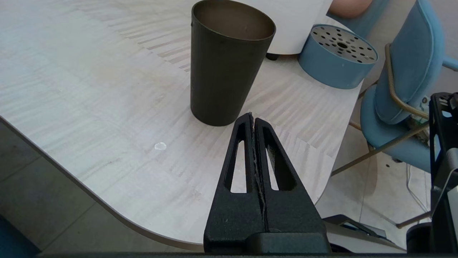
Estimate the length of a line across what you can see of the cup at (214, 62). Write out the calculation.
Actual size ≈ 7.1 cm
Endpoints: (190, 62), (261, 63)
Apparent size = √((261 - 190)² + (63 - 62)²) = 71 px
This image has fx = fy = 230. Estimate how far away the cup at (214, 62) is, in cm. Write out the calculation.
Depth = focal length × actual size / apparent size = 230 × 7.1 / 71 = 23.0 cm
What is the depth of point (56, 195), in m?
0.890
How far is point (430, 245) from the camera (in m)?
0.396
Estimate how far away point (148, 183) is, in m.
0.220
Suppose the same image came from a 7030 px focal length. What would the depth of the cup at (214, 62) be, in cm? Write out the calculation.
Depth = focal length × actual size / apparent size = 7030 × 7.1 / 71 = 703.0 cm
